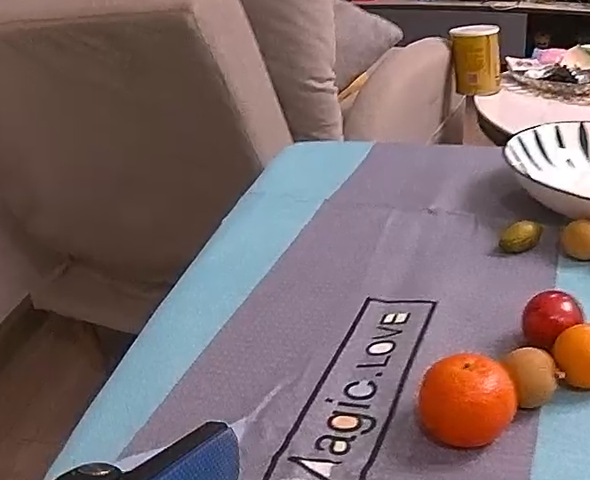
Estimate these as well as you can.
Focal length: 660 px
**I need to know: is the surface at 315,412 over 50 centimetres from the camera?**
Nope

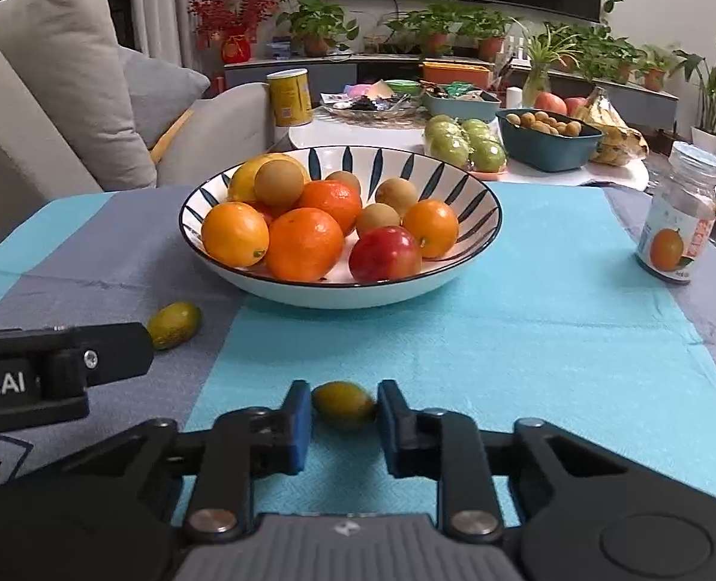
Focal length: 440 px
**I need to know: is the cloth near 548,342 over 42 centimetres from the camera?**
Nope

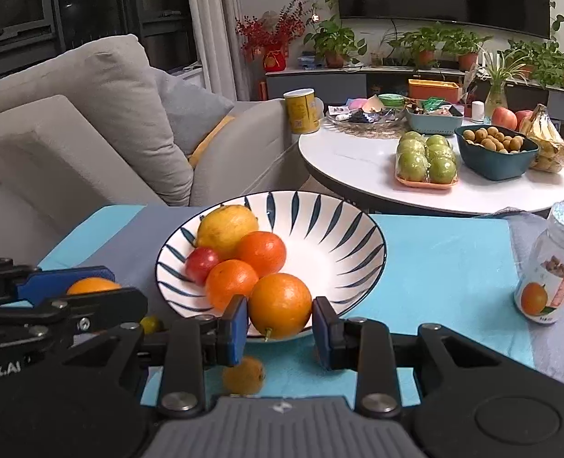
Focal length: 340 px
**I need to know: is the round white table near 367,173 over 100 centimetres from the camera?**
Nope

